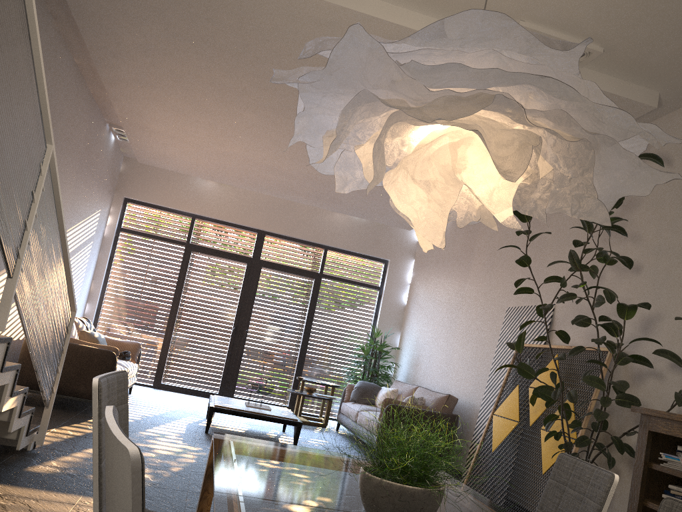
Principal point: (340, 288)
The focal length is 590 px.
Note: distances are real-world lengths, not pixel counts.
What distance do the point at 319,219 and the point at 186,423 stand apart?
15.0 ft

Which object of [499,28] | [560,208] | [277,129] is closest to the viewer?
[499,28]

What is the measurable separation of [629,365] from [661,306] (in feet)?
1.72

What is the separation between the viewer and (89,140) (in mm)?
7339

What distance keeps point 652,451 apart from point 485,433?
7.73ft

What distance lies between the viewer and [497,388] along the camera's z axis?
633 cm

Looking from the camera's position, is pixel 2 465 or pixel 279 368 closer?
pixel 2 465

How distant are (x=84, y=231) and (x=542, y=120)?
771 centimetres

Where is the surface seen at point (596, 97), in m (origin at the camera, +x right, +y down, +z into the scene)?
(0.61, -0.46, 1.41)

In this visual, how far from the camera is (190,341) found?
31.9 ft

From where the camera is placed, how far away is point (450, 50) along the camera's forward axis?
4.67ft

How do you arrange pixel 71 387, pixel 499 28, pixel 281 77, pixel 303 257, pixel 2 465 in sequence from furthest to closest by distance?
pixel 303 257
pixel 71 387
pixel 2 465
pixel 281 77
pixel 499 28

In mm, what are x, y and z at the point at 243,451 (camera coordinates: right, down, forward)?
(-348, 579, 2103)

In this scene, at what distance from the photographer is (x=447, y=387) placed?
7.85m

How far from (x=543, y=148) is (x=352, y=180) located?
615 mm

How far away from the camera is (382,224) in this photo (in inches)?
408

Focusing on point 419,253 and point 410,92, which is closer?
point 410,92

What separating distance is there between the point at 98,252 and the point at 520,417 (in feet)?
22.3

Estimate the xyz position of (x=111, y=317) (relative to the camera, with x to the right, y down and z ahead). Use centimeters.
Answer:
(-369, 46, 948)

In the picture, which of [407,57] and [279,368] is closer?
[407,57]

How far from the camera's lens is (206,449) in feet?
18.2

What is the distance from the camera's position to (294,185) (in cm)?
871

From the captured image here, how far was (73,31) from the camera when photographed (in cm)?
547
